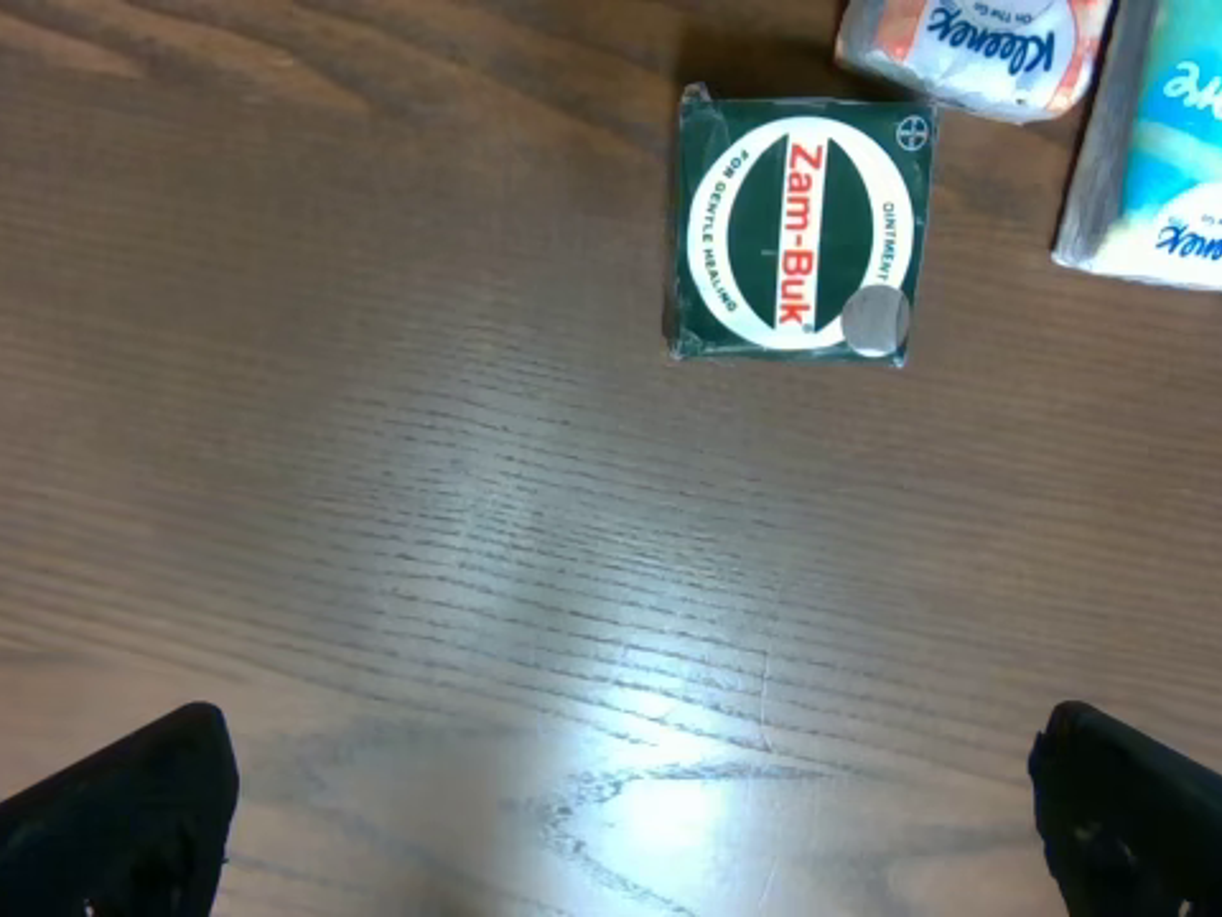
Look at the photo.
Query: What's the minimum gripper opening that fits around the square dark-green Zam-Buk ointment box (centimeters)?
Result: The breadth of the square dark-green Zam-Buk ointment box is about 5.9 centimeters.
